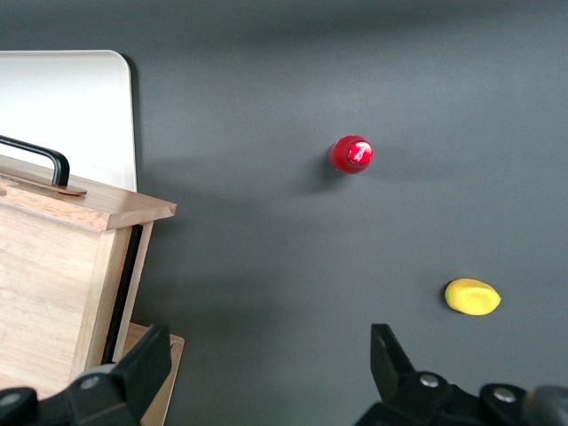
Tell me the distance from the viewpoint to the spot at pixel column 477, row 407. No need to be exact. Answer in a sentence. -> That's 9 cm.
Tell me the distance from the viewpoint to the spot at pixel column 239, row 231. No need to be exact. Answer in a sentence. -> That's 59 cm.
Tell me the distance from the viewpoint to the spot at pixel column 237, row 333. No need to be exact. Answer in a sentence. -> That's 62 cm.
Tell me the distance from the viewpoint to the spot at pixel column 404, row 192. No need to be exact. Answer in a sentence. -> That's 57 cm.
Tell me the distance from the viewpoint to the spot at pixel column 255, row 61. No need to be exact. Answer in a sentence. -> That's 55 cm.
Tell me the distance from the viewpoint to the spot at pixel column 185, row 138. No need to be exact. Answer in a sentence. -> That's 57 cm.
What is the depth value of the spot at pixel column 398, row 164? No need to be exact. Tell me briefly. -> Looks like 57 cm.
